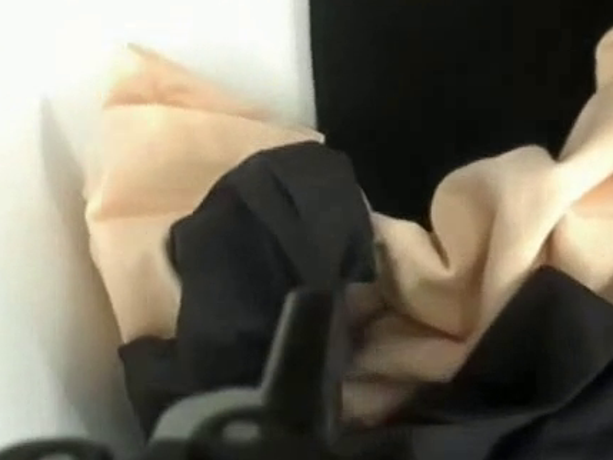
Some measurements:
How far away does the peach cloth at column 507, row 217 sit from the point where this was shot?
(1) 5.5 cm
(2) 32.1 cm
(3) 9.9 cm
(4) 17.8 cm
Answer:
2
Does the spot at column 389, row 137 or the spot at column 573, row 232 sit farther from the camera?
(1) the spot at column 389, row 137
(2) the spot at column 573, row 232
Answer:
1
How far is it from the spot at column 552, row 327 over to the peach cloth at column 507, row 217?
(1) 3.6 cm
(2) 1.7 cm
(3) 0.8 cm
Answer:
1
What depth would a depth sensor at the camera report for the spot at column 385, row 190?
(1) 6.4 cm
(2) 21.4 cm
(3) 39.2 cm
(4) 11.7 cm
Answer:
3
Does the camera see the spot at column 15, row 236 at a greater distance than the spot at column 552, row 327?
(1) Yes
(2) No
Answer:
1
What's the distance to the spot at column 37, row 435 from the camera position?
(1) 36.8 cm
(2) 17.7 cm
(3) 25.5 cm
(4) 12.2 cm
Answer:
1
